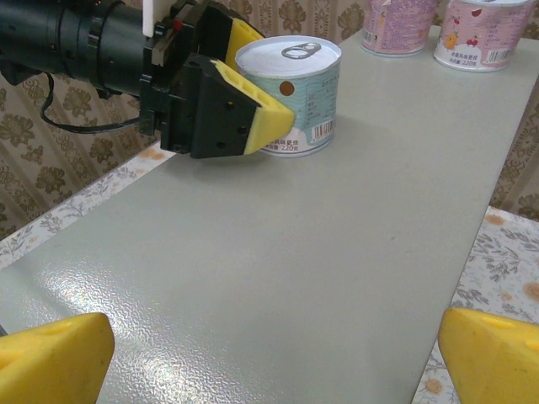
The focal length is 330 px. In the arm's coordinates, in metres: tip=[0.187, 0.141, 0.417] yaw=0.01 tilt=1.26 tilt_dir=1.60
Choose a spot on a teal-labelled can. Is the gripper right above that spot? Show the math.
Teal-labelled can: pixel (295, 102)
Where the gripper would land: (283, 392)
Gap right in the picture ~ 0.015 m
Gap up in the picture ~ 0.159 m
Picture right, in the arm's axes = (cos(yaw), sin(yaw)) = (cos(0.01), sin(0.01)) = (1.000, 0.010)
Picture up, in the arm's axes = (-sin(yaw), cos(yaw)) = (-0.010, 1.000)
Move = gap right * picture right + gap up * picture up = 0.015 * (1.000, 0.010) + 0.159 * (-0.010, 1.000) = (0.013, 0.159) m
Goal = tip + move = (0.187, 0.141) + (0.013, 0.159) = (0.200, 0.300) m
Distance to move = sqrt(0.013**2 + 0.159**2) = 0.160 m
Lined up (within 0.02 m)? 0.160 >= 0.02, so no
